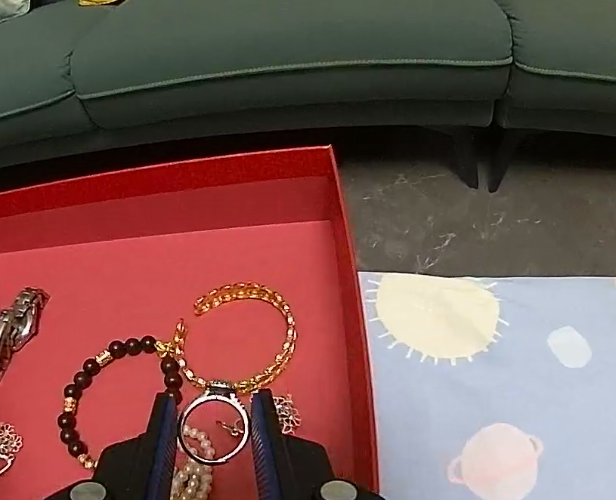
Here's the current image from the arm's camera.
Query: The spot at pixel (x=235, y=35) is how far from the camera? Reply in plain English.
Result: From the lens, the spot at pixel (x=235, y=35) is about 0.626 m away.
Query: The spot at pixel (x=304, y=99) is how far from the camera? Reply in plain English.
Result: From the lens, the spot at pixel (x=304, y=99) is about 0.678 m away.
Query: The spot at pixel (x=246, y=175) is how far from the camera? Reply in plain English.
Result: From the lens, the spot at pixel (x=246, y=175) is about 0.241 m away.
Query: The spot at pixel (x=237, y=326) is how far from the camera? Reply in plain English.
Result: From the lens, the spot at pixel (x=237, y=326) is about 0.216 m away.
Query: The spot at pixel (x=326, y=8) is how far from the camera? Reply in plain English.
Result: From the lens, the spot at pixel (x=326, y=8) is about 0.630 m away.
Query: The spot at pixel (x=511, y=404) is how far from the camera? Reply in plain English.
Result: From the lens, the spot at pixel (x=511, y=404) is about 0.180 m away.
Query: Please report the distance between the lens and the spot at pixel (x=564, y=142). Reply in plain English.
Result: Seen from the camera, the spot at pixel (x=564, y=142) lies at a depth of 0.982 m.
